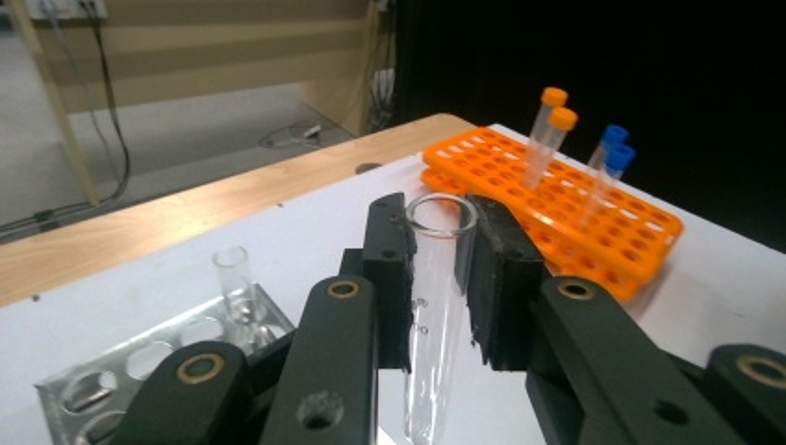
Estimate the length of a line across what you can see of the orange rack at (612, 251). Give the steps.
Real span ≈ 24.1 cm
Edge pixels: (423, 153), (661, 266)
Apparent span = √((661 - 423)² + (266 - 153)²) = 263 px
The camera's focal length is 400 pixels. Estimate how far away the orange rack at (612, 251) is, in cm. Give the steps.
Depth = focal length × real span / apparent span = 400 × 24.1 / 263 = 36.7 cm
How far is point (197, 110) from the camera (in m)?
2.073
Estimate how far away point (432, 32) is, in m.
1.371
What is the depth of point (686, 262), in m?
0.414
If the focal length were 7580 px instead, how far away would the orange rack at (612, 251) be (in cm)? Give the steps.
Depth = focal length × real span / apparent span = 7580 × 24.1 / 263 = 694.6 cm
